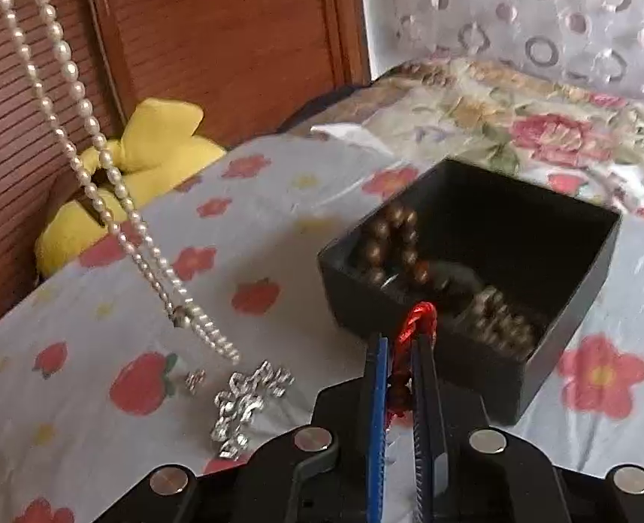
> how far between the yellow plush toy seen at [139, 164] and the small earring seen at [195, 380]
[A] 278 mm
[B] 140 mm
[C] 1095 mm
[D] 552 mm
[D]
> Which one is closer up, the yellow plush toy seen at [139, 164] or point [343, 449]?
[A] the yellow plush toy seen at [139, 164]
[B] point [343, 449]
[B]
> If you stretched a string from the silver ornament seen at [252, 397] straight to point [626, 216], how long would it be?
[A] 57 mm
[B] 301 mm
[C] 100 mm
[D] 173 mm
[B]
> What is the distance between the camera and the silver ornament seen at [252, 397]?
[A] 252 mm
[B] 386 mm
[C] 591 mm
[D] 164 mm
[A]
> Checking: how far is the small earring seen at [195, 380] from my camera right now?
[A] 273 mm
[B] 515 mm
[A]
> Range to point [356, 123]?
[A] 2193 mm
[B] 1066 mm
[C] 4514 mm
[D] 518 mm
[B]
> I'm wondering how far point [496, 324] is from point [356, 123].
[A] 451 mm
[B] 1821 mm
[C] 906 mm
[D] 225 mm
[C]
